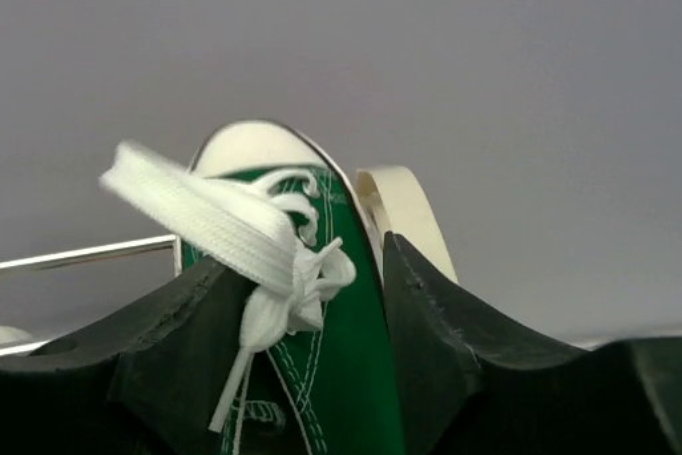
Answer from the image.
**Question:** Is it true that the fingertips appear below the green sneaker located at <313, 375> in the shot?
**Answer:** no

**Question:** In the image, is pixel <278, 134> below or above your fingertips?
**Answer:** above

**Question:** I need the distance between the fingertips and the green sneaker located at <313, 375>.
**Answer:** around 3.5 centimetres

